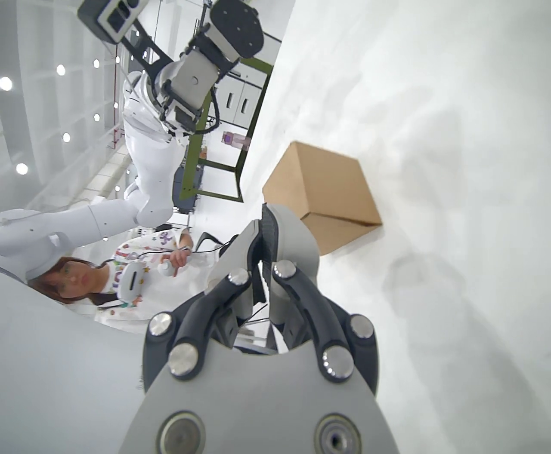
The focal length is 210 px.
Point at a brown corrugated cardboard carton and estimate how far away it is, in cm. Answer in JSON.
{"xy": [322, 185], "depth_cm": 17.8}
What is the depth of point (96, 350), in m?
0.298
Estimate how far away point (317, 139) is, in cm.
29.8
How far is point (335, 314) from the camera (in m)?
0.073
